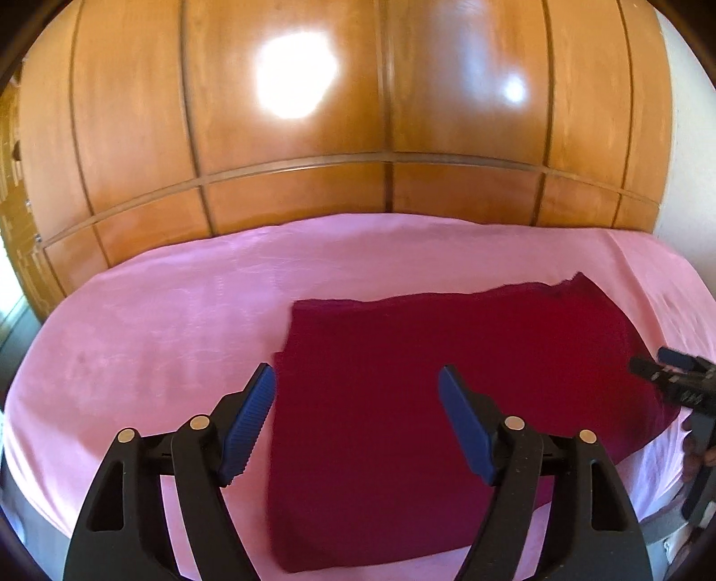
Question: camera to the spot at (398,205) distance pls
Answer: 540 millimeters

Question: camera to the spot at (520,110) distance pls
Answer: 402 millimeters

Question: camera to the spot at (535,251) distance pls
Answer: 428 millimeters

Question: camera to the spot at (353,242) distance pls
Answer: 456 millimeters

Question: camera to the spot at (337,196) distance pls
Answer: 521 millimeters

Question: camera to the spot at (163,490) distance pls
Answer: 142 millimeters

Question: Please determine how far apart the spot at (520,110) and the spot at (163,490) are.
Answer: 791 millimeters

